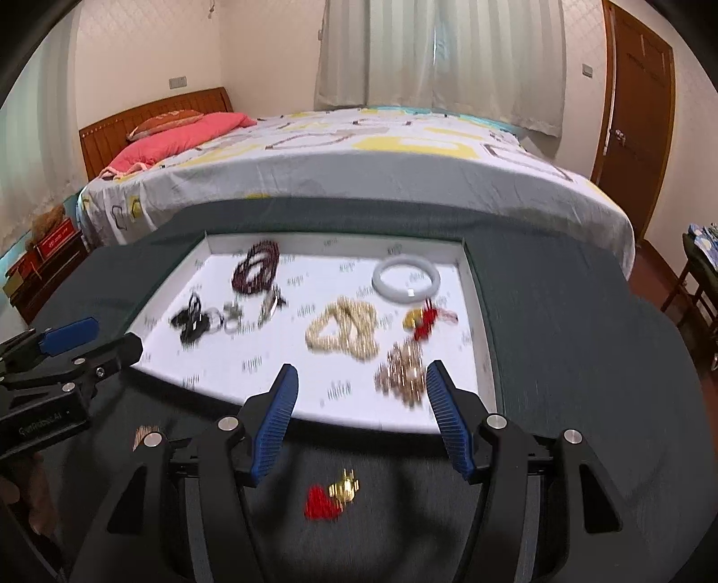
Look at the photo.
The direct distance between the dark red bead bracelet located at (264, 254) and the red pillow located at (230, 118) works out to 1.487 m.
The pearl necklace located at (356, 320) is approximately 0.054 m in width.
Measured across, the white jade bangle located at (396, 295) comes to 0.069 m.
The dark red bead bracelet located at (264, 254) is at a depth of 0.320 m.
